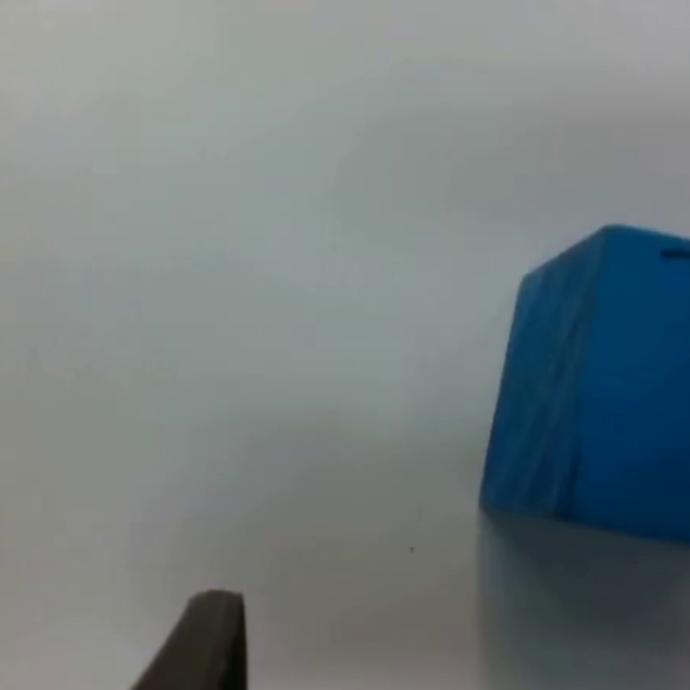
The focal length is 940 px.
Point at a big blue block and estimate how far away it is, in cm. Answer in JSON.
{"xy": [641, 418], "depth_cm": 14.8}
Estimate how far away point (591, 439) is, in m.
0.15
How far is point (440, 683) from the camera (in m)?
0.20
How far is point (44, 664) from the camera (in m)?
0.20
